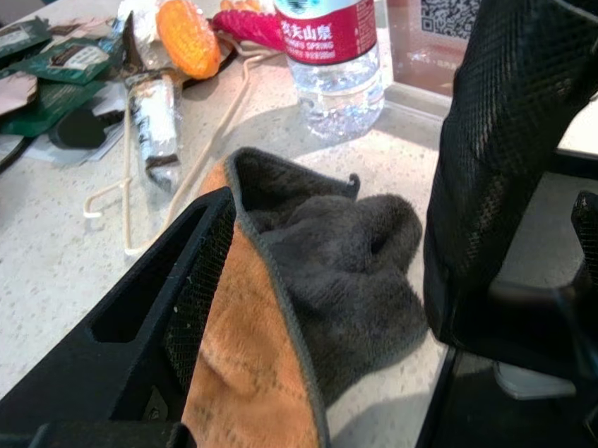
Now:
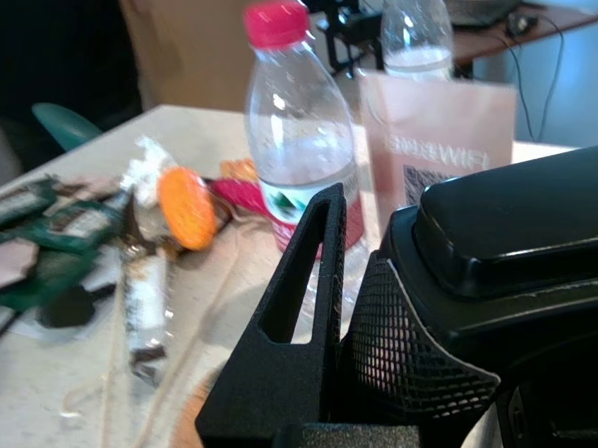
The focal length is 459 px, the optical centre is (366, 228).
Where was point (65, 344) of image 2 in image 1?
[79, 165]
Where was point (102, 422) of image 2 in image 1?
[124, 225]
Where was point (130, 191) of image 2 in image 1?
[128, 20]
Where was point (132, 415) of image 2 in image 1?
[152, 218]
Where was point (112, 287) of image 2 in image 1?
[120, 114]
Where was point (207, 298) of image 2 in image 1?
[217, 123]
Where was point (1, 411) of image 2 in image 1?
[27, 219]
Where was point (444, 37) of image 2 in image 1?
out of view
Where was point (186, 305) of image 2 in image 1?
[196, 129]
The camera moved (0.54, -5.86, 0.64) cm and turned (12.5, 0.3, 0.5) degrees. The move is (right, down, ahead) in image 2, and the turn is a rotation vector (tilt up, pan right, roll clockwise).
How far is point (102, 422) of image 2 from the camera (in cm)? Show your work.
In image 1: (124, 225)
Lens distortion: small
With the camera's turn undone = (124, 225) rotated by (-12.5, -0.3, -0.5) degrees = (116, 329)
Disparity in y = 329 - 422 = -93 px
Pixels from centre = 329 - 228 = 101 px
Depth = (focal length × move down - pixels from centre × move ahead) / disparity = (459 × (-5.86) - 101 × 0.64) / (-93) = (-2689.74 - 64.64) / (-93) = -2754.38 / (-93) = 29.6 cm
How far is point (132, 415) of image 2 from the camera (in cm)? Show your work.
In image 1: (152, 218)
Lens distortion: small
With the camera's turn undone = (152, 218) rotated by (-12.5, -0.3, -0.5) degrees = (145, 321)
Disparity in y = 321 - 415 = -94 px
Pixels from centre = 321 - 228 = 93 px
Depth = (focal length × move down - pixels from centre × move ahead) / disparity = (459 × (-5.86) - 93 × 0.64) / (-94) = (-2689.74 - 59.52) / (-94) = -2749.26 / (-94) = 29.2 cm
